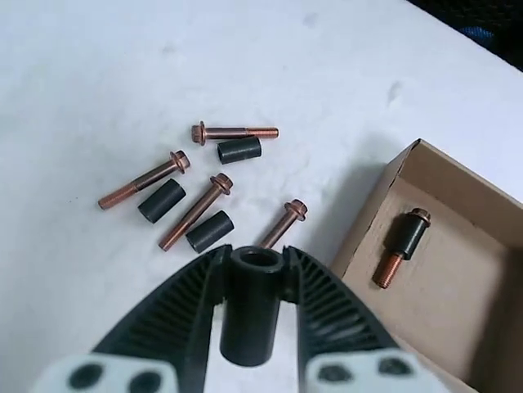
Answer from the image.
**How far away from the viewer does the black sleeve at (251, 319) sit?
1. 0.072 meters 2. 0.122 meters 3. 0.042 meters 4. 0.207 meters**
2. 0.122 meters

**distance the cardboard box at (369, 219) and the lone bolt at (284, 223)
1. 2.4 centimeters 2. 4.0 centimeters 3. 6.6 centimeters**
3. 6.6 centimeters

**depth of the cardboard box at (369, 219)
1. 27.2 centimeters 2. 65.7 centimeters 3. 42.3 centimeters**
1. 27.2 centimeters

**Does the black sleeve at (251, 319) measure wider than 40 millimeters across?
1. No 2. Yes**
1. No

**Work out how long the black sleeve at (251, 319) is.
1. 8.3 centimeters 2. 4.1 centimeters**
2. 4.1 centimeters

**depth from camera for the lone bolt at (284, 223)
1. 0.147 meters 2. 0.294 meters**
2. 0.294 meters

